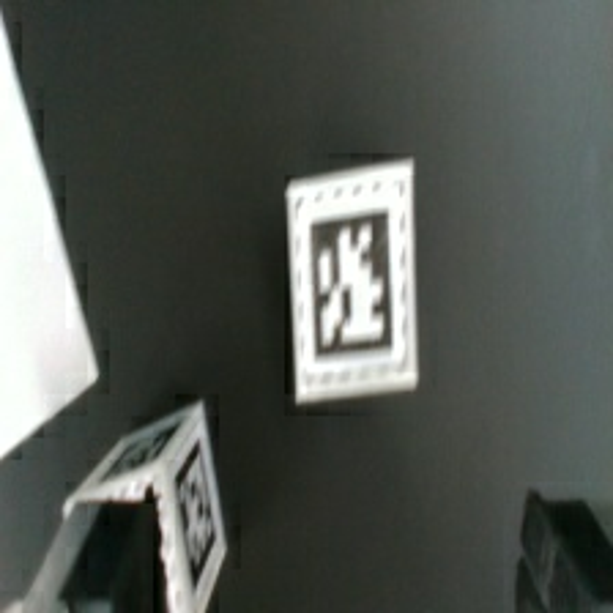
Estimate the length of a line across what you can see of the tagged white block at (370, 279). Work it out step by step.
Physical size ≈ 3.0 cm
Edge pixels: (295, 282), (415, 278)
Size in pixels = √((415 − 295)² + (282 − 278)²) = 120 px
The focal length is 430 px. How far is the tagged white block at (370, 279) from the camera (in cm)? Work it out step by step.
Distance from the camera = focal length × physical size ÷ size in pixels = 430 × 3.0 ÷ 120 = 10.8 cm
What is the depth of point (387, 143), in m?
0.134
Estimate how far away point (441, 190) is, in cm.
13.4
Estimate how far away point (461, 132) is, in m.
0.132
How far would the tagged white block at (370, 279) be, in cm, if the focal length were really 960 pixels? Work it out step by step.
Distance from the camera = focal length × physical size ÷ size in pixels = 960 × 3.0 ÷ 120 = 24.0 cm
